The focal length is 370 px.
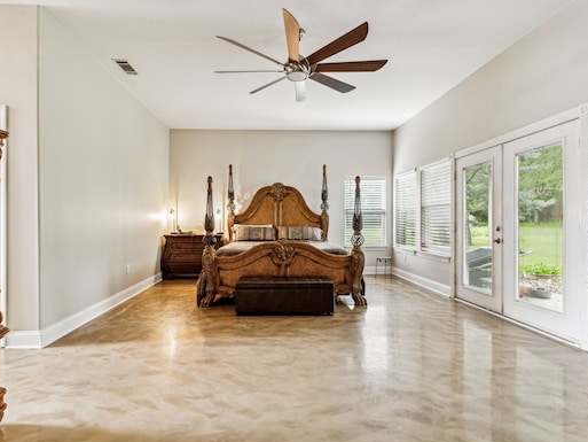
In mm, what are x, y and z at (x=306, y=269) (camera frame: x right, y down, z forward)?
(157, 629, 4874)

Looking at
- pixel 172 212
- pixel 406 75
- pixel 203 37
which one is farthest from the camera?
pixel 172 212

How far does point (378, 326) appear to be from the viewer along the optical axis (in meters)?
3.87

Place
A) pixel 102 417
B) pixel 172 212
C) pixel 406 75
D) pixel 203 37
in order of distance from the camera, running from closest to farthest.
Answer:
pixel 102 417 < pixel 203 37 < pixel 406 75 < pixel 172 212

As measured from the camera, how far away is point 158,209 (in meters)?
6.62

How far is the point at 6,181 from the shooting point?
3042 mm

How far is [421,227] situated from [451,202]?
3.79ft

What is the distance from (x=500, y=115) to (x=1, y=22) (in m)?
4.95

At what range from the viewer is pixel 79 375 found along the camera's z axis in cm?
251

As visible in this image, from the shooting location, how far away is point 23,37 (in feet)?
10.1

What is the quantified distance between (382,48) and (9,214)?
154 inches

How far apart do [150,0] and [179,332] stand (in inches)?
116

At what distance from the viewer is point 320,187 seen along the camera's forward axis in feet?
24.9

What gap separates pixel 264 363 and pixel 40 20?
11.2 feet

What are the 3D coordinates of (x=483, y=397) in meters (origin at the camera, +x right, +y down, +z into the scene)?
(1.13, 1.06, 2.29)

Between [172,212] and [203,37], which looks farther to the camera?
[172,212]

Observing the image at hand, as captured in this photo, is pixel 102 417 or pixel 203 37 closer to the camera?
pixel 102 417

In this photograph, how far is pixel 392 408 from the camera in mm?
2143

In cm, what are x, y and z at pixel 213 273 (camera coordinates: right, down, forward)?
(-103, 67, 471)

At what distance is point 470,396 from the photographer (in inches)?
90.5

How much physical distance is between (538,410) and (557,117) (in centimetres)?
257

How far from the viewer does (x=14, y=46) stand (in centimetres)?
308

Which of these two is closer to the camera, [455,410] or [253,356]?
[455,410]
